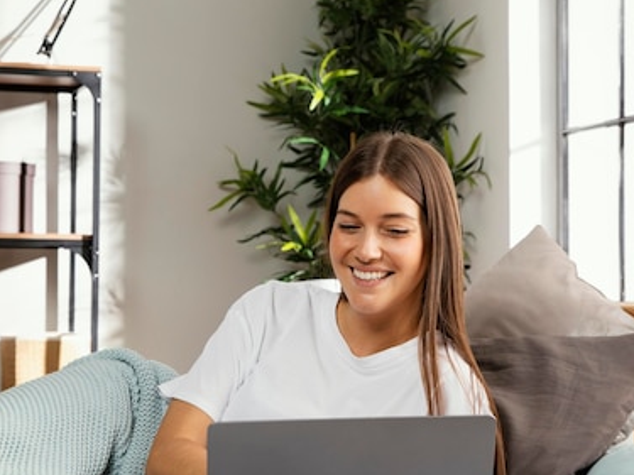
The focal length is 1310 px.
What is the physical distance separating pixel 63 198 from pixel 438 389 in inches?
103

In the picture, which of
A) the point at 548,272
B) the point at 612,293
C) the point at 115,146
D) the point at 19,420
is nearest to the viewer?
the point at 19,420

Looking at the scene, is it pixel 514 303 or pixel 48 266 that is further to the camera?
pixel 48 266

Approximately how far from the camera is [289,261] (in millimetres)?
4534

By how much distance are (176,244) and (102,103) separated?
0.54 metres

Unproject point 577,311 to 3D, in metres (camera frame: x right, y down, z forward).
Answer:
(0.44, 0.13, 2.26)

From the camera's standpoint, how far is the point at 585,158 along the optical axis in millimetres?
3907

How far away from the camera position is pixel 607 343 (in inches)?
84.5

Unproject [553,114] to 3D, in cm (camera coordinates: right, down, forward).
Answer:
(72, -38, 404)

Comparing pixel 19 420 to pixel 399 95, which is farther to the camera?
pixel 399 95

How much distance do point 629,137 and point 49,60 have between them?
5.94 feet

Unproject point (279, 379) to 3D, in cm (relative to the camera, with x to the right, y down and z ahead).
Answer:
(-6, 22, 206)

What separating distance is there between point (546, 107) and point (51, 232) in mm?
1671

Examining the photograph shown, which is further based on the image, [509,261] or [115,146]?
[115,146]

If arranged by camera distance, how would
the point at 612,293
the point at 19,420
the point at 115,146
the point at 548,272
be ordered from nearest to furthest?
the point at 19,420 → the point at 548,272 → the point at 612,293 → the point at 115,146

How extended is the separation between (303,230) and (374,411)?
234cm

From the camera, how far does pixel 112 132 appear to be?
14.6 ft

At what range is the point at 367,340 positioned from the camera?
2.09m

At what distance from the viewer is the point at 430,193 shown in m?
2.05

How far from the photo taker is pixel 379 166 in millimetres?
2053

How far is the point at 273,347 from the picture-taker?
210 cm

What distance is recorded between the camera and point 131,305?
4.44 m

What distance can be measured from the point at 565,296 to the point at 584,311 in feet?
0.18
